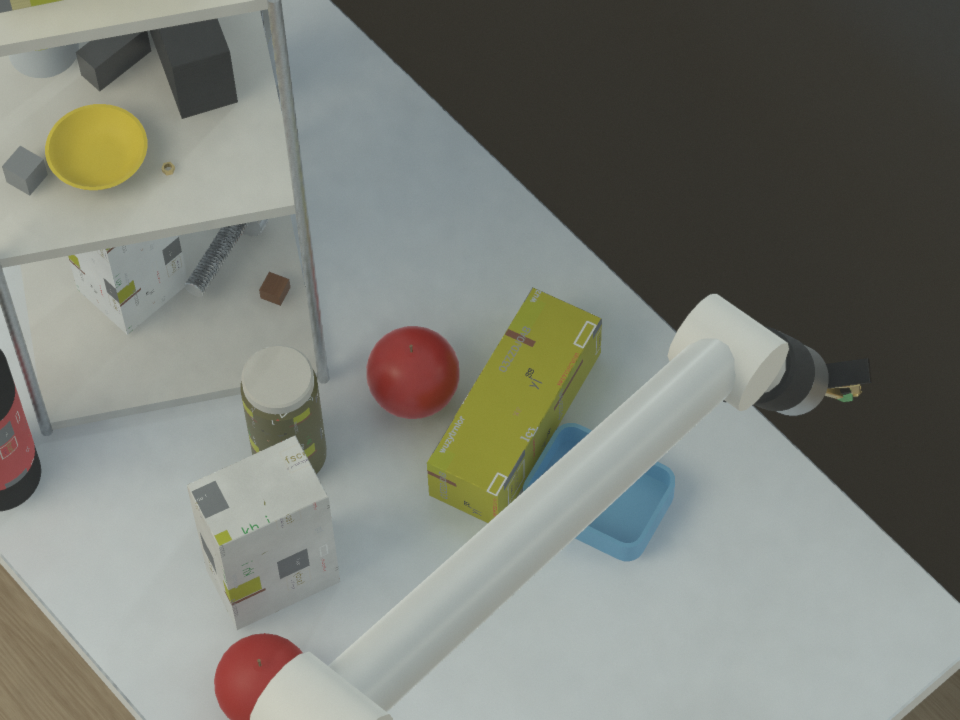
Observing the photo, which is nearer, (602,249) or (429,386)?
(429,386)

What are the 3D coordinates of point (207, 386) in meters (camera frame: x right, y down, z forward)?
(-0.245, 0.024, 2.619)

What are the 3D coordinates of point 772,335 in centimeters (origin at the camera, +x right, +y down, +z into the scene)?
(21.1, -1.8, 210.0)

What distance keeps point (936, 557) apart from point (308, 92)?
0.847m

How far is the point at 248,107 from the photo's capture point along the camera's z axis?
7.943ft

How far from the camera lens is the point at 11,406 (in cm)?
245.7

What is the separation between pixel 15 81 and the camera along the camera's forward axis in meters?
2.437

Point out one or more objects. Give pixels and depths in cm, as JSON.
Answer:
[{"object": "bowl", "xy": [96, 147], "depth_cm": 239.9}]

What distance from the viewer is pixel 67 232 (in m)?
2.365

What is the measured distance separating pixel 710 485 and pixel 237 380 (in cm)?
43.5

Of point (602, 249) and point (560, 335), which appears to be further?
point (602, 249)

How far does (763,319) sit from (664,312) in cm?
22.4

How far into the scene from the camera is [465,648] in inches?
98.70

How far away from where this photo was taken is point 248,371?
8.106 feet

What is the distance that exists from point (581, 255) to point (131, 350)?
16.67 inches

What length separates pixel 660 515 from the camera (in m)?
2.548

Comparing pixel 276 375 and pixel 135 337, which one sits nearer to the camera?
pixel 276 375

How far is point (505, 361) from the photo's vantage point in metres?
2.567
